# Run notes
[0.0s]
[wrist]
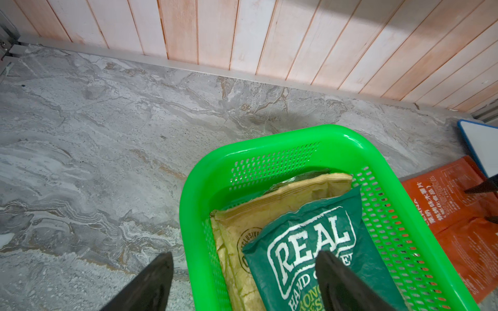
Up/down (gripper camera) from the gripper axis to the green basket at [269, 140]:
up
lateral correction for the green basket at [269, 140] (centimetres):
right by 3.0
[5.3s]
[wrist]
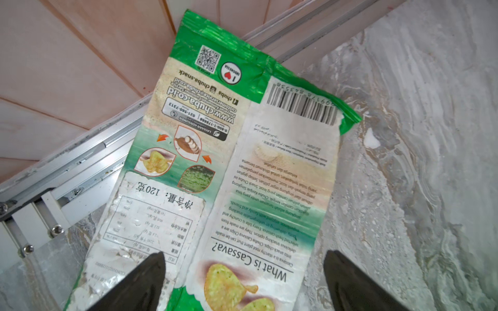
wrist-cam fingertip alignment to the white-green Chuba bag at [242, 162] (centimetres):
left by 0.2 / up by 1.1
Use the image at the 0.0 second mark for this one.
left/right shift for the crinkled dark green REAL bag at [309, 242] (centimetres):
right by 7.5
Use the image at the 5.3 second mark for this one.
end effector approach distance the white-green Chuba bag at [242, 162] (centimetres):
8.4
